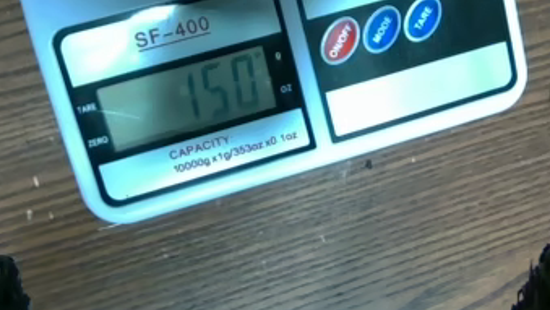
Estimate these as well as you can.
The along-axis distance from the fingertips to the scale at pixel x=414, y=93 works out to 9cm.
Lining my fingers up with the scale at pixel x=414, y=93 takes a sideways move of 4cm to the right.
